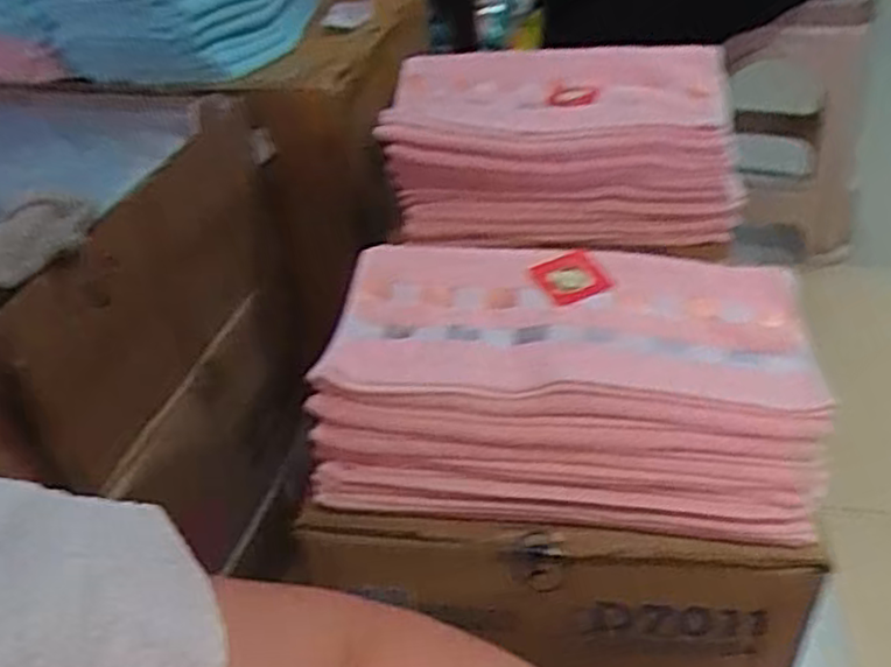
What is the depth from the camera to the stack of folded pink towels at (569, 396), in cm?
61.1
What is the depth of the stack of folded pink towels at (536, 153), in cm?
87.5
